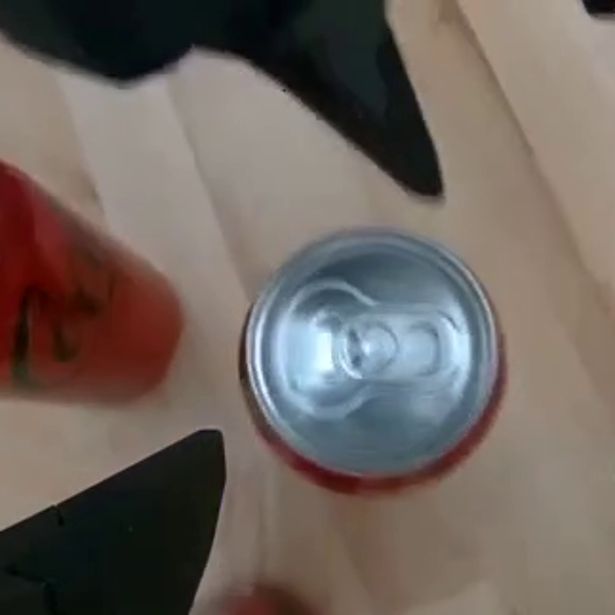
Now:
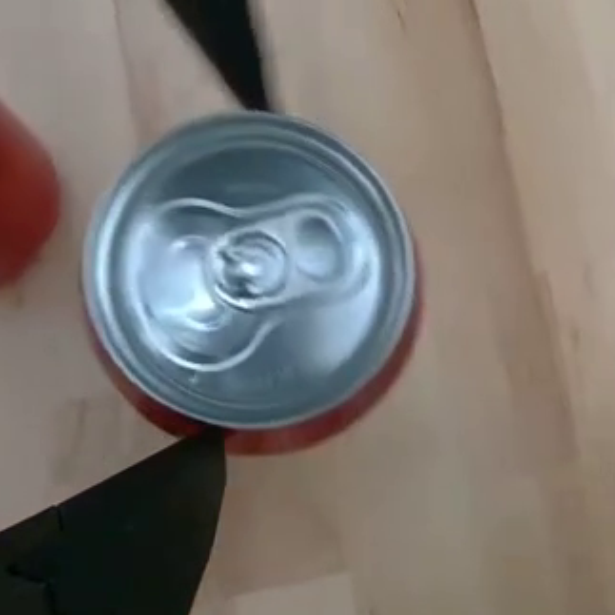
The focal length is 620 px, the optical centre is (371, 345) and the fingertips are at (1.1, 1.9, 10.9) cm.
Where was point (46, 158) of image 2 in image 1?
[168, 284]
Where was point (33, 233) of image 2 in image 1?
[165, 346]
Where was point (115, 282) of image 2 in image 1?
[267, 365]
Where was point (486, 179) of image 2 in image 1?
[531, 208]
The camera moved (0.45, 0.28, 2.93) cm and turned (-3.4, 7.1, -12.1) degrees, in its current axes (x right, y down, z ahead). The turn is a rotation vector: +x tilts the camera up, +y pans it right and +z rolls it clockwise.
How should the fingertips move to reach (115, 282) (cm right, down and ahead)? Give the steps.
In image 1: (267, 365)
Lens distortion: small
Corrected for the turn = (267, 365) rotated by (3.4, -7.1, 12.1) degrees = (188, 297)
Disparity in x = 188 - 115 = 73 px
Pixels from centre = 188 - 371 = -183 px
Depth = (focal length × move right - pixels from centre × move ahead) / disparity = (620 × 0.45 - (-183) × 2.93) / 73 = (279 - (-536.19)) / 73 = 815.19 / 73 = 11.2 cm
Right of the camera = (x - centre x) × depth / focal length = (115 - 371) × 11.2 / 620 = -4.6 cm
Down from the camera = (y - centre y) × depth / focal length = (282 - 345) × 11.2 / 620 = -1.1 cm
From the fingertips = (right, down, depth) - fingertips = (-4.6, -1.1, 11.2) - (1.1, 1.9, 10.9) = (-5.7, -3.0, 0.3) cm
Is that point where the fingertips would close? no
